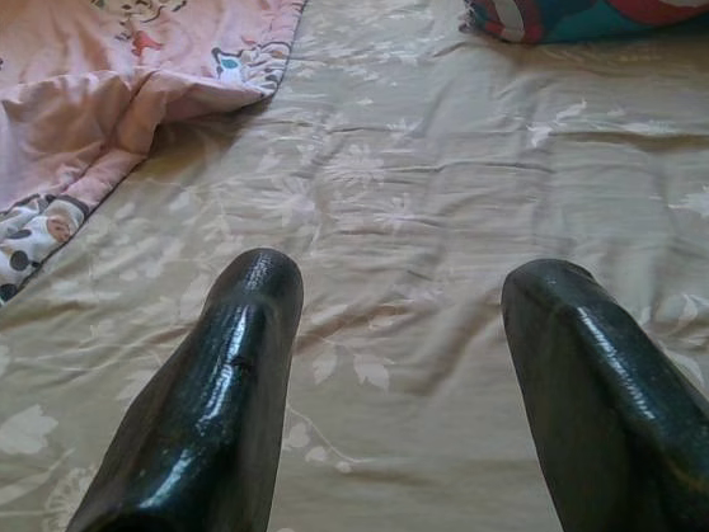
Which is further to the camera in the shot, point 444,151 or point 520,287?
point 444,151

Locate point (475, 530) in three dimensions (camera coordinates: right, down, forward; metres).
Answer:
(0.084, 0.184, 0.356)

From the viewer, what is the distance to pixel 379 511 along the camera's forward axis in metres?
0.367

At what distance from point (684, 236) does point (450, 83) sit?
0.417m

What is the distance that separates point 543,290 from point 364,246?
0.469 meters

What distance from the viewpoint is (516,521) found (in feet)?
1.178

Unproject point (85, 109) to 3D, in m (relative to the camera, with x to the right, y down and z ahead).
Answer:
(-0.336, -0.195, 0.633)

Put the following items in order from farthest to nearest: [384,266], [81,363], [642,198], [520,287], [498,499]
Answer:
[642,198] → [384,266] → [81,363] → [498,499] → [520,287]

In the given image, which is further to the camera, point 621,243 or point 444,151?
point 444,151

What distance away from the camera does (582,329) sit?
0.238 ft

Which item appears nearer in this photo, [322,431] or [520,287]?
[520,287]

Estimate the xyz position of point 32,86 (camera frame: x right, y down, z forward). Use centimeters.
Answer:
(-40.2, -22.4, 63.3)

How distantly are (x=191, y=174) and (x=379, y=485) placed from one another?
450 millimetres

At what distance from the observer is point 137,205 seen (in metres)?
0.606

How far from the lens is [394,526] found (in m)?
0.360

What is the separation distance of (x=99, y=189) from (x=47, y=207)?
0.061m

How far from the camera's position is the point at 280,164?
2.179 ft

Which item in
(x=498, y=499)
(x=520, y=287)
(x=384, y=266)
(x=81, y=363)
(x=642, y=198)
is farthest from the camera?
(x=642, y=198)

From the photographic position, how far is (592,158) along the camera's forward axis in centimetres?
66.1

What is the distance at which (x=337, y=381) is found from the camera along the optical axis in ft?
1.443

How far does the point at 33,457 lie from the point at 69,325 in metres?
0.127

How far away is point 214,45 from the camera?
2.834ft

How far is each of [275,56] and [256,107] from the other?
0.473 ft
